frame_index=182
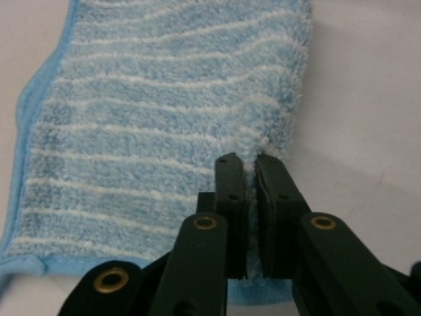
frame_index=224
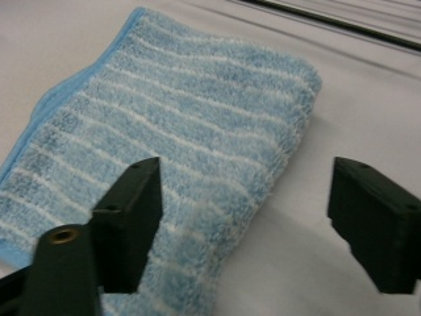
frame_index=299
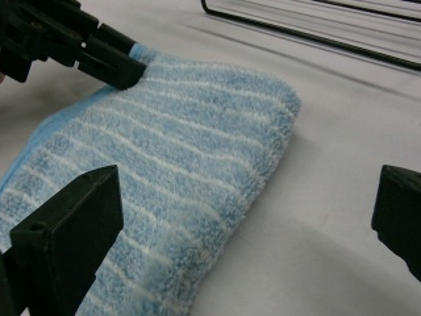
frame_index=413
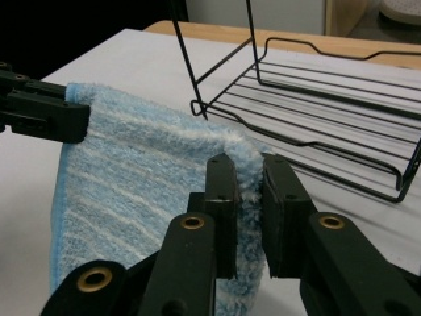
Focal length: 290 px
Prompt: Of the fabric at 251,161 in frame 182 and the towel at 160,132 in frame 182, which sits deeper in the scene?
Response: The towel

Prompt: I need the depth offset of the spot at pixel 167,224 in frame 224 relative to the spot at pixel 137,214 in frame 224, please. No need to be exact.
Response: 6 centimeters

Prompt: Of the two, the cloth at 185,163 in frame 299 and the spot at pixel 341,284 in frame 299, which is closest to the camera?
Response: The spot at pixel 341,284 in frame 299

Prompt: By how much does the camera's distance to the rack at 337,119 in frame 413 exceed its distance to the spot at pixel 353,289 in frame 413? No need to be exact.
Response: 25 centimeters

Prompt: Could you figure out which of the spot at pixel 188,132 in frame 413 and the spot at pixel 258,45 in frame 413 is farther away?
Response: The spot at pixel 258,45 in frame 413

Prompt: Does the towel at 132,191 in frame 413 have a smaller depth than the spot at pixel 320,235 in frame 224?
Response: No

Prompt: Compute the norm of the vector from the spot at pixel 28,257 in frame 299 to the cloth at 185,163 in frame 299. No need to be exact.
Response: 10 centimeters

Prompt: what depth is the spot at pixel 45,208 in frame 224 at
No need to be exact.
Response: 16 centimeters

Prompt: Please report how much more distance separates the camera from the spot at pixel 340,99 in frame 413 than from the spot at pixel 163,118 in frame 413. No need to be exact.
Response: 17 centimeters

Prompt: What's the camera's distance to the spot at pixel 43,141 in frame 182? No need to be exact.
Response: 18 centimeters

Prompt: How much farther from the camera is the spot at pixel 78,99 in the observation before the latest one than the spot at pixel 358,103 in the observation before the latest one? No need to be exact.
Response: 6 centimeters

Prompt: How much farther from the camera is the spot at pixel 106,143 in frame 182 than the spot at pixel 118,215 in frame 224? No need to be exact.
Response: 9 centimeters

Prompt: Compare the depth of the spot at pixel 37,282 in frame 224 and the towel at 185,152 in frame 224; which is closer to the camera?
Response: The spot at pixel 37,282 in frame 224

